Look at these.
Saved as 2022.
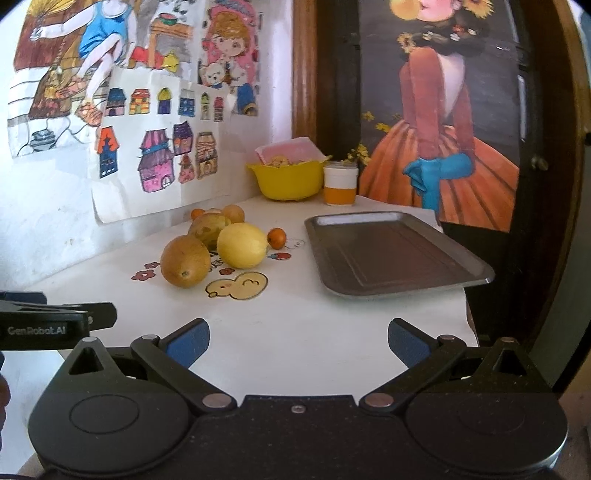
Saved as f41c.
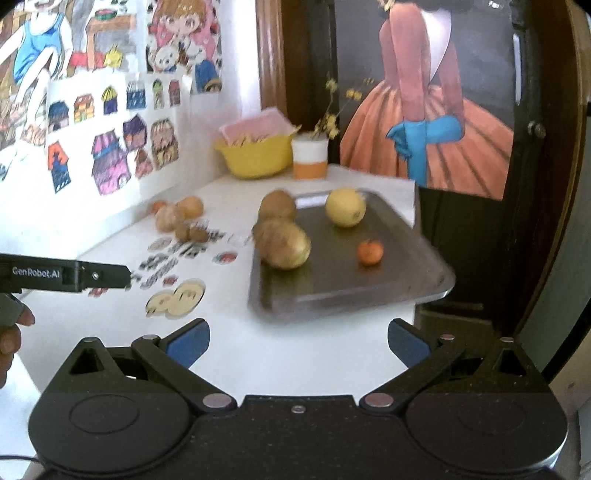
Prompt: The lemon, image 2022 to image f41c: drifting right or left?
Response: Right

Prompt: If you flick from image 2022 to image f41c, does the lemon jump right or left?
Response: Right

